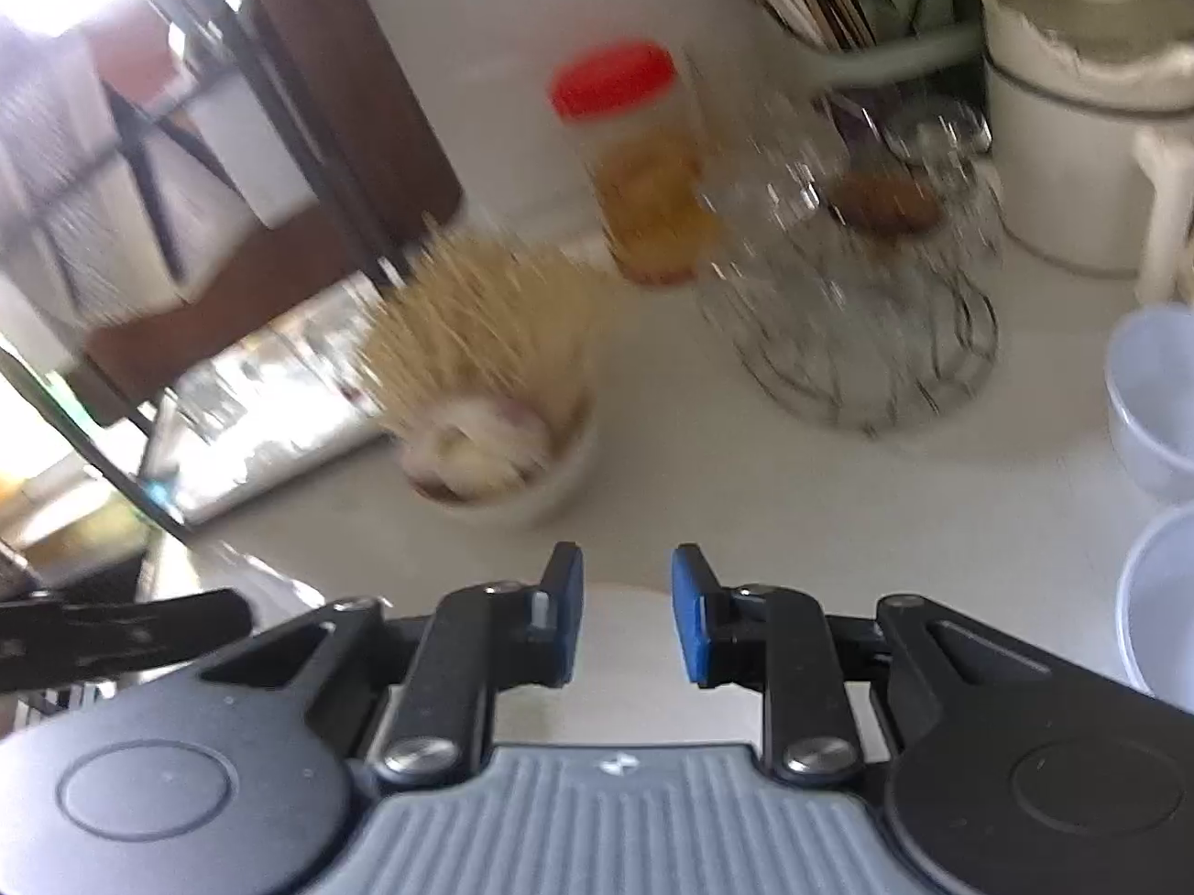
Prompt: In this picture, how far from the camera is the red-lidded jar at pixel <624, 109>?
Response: Somewhere near 430 mm.

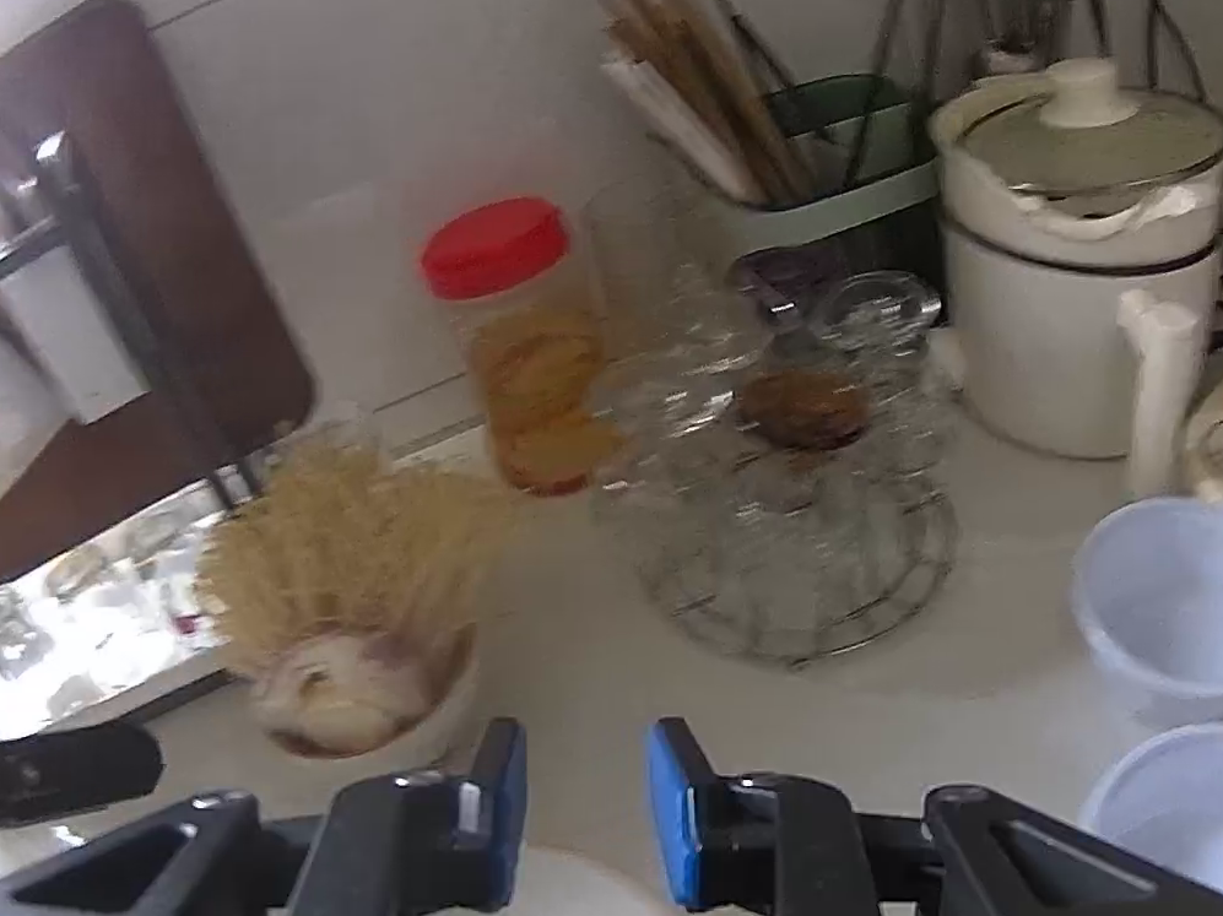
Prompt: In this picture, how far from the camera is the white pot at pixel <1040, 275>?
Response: Somewhere near 410 mm.

